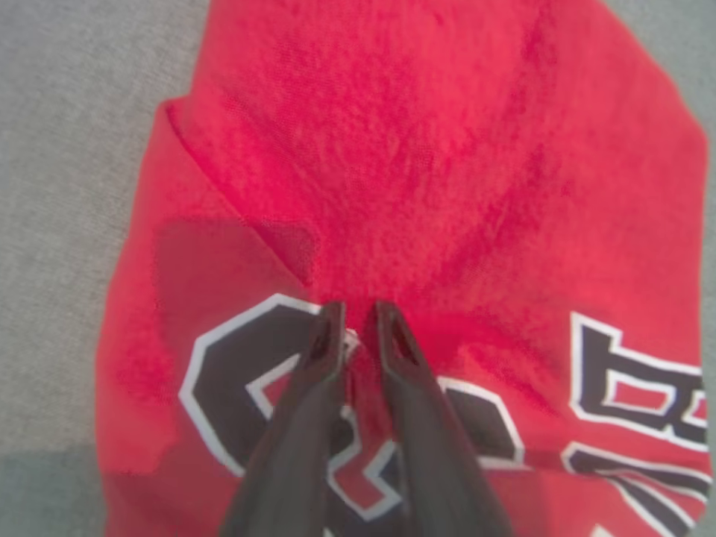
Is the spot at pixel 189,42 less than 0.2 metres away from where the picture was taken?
yep
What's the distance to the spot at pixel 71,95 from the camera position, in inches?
4.3 inches
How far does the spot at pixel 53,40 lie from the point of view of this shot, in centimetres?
10.7 centimetres
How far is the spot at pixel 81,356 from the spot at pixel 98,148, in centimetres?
6.1 centimetres
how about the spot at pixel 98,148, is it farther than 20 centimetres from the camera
nope
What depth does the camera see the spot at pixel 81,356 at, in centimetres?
10.4 centimetres
